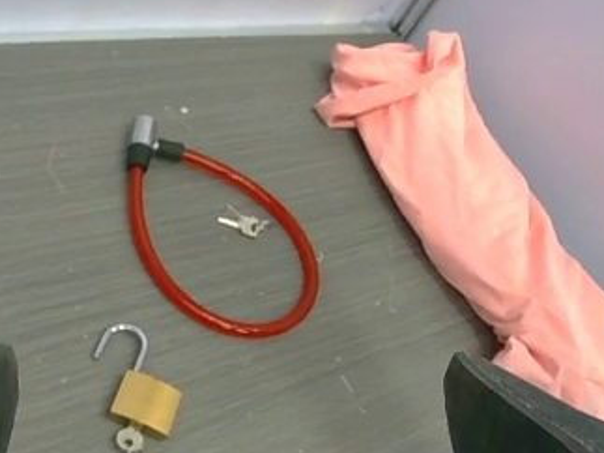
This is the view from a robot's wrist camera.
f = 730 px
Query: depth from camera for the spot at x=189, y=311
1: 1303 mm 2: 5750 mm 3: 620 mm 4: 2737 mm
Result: 3: 620 mm
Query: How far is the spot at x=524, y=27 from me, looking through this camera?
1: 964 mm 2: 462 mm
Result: 1: 964 mm
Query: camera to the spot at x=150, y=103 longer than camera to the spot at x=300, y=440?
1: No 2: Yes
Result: 2: Yes
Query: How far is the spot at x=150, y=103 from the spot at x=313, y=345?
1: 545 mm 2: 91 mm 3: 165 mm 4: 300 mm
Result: 4: 300 mm
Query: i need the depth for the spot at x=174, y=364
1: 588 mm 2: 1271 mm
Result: 1: 588 mm
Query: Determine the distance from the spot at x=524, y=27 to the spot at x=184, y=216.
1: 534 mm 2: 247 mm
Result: 1: 534 mm
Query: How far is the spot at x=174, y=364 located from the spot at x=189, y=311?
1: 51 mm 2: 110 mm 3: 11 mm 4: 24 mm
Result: 1: 51 mm
